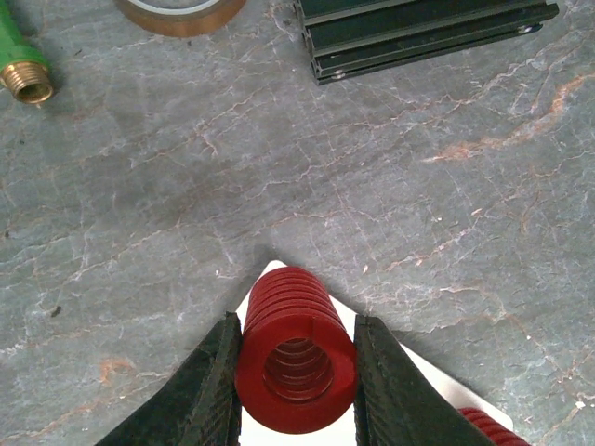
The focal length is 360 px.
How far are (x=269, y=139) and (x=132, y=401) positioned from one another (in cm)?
16.7

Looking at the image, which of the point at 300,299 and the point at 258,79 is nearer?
the point at 300,299

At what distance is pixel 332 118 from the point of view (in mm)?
224

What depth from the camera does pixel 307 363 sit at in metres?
0.101

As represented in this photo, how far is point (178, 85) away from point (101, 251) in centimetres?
10.7

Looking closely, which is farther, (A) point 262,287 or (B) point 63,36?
(B) point 63,36

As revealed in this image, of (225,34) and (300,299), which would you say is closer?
(300,299)

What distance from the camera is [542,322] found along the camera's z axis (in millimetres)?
224

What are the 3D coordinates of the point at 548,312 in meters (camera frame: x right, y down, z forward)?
(0.141, 0.046, 0.225)

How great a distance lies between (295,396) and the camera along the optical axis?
0.092m

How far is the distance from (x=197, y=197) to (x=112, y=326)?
3.40 inches

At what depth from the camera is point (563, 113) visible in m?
0.237

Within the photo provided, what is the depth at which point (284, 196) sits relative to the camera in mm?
217

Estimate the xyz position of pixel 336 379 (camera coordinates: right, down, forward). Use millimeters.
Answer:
(5, 34, 90)

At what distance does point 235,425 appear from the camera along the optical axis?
0.085 m

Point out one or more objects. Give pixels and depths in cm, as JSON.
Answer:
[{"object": "large spring", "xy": [293, 311], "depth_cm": 8.9}]

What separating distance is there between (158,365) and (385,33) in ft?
0.756

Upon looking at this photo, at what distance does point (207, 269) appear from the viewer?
0.690 ft
